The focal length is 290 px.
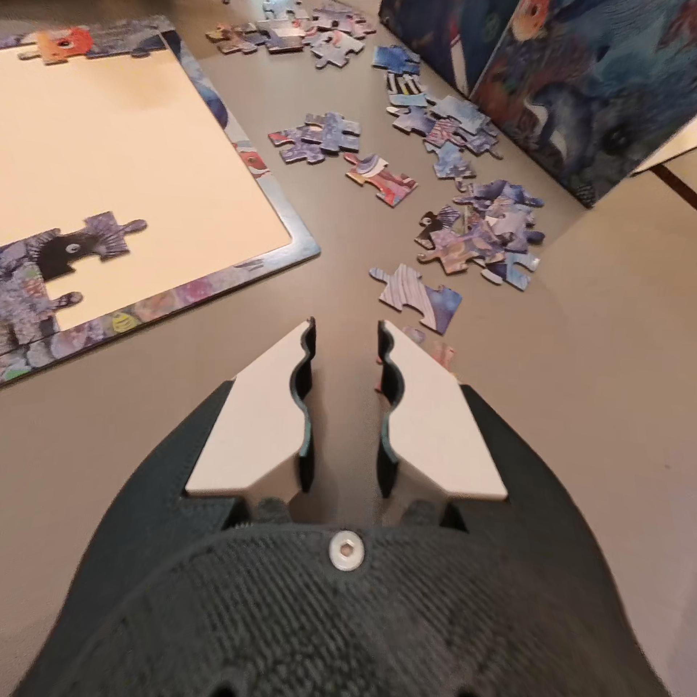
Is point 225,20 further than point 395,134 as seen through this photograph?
Yes

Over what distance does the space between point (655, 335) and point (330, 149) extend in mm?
271

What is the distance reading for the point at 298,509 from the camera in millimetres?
140

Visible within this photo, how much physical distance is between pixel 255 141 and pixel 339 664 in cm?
28.7

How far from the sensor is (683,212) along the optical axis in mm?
250

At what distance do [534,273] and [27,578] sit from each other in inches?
12.52

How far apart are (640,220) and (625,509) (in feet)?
0.754

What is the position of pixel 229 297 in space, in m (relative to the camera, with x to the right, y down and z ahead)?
(-0.072, -0.031, 0.177)

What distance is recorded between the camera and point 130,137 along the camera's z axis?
0.213 m

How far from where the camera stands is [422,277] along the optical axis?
7.84 inches

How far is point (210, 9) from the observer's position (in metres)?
0.286

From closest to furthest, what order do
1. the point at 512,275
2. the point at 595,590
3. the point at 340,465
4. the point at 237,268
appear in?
1. the point at 595,590
2. the point at 340,465
3. the point at 237,268
4. the point at 512,275

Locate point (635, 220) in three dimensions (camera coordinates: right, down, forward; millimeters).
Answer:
(236, -105, 241)

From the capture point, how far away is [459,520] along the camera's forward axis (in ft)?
0.199

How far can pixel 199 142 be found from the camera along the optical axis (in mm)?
219

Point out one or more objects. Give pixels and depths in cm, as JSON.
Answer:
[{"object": "puzzle board", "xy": [143, 151], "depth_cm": 21.0}, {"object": "grey table", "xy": [565, 377], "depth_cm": 18.2}]

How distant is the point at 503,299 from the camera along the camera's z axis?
0.653 feet

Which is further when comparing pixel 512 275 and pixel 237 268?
pixel 512 275
